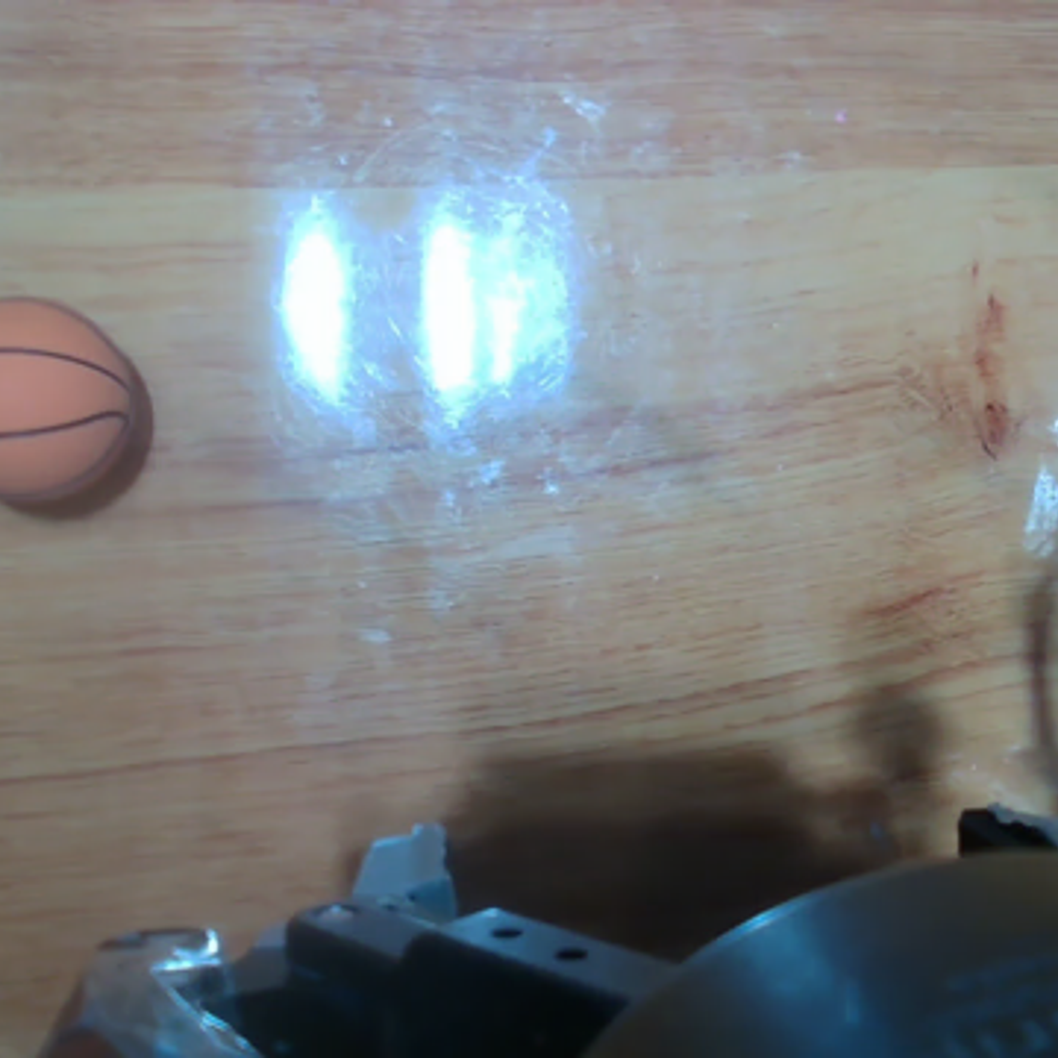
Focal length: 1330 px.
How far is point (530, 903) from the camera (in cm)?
43.2
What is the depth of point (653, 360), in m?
0.425
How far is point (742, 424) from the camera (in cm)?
42.6
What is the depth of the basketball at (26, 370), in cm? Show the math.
True span ~ 5.7 cm
Edge pixels: (26, 298), (26, 501)
Span in the image = 501 - 298 = 203 px
Distance = focal length * true span / span in the image = 1330 * 5.7 / 203 = 37.3 cm
